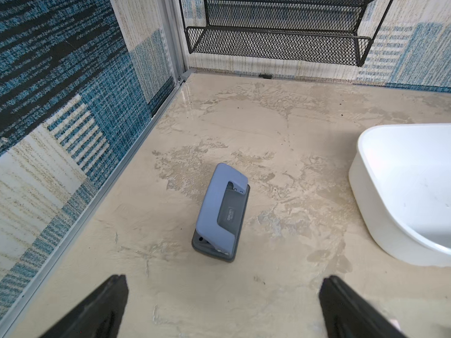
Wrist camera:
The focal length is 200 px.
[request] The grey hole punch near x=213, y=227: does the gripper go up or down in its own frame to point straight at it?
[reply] down
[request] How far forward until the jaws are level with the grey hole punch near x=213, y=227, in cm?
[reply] roughly 11.1 centimeters
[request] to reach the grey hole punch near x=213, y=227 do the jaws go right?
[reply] no
